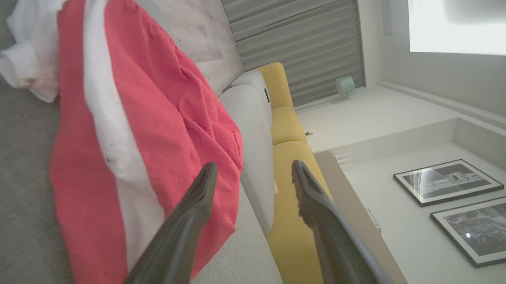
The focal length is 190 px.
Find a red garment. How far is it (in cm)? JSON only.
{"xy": [148, 126], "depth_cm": 13.4}
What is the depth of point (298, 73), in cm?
354.6
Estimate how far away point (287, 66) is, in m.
3.503
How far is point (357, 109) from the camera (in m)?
2.769
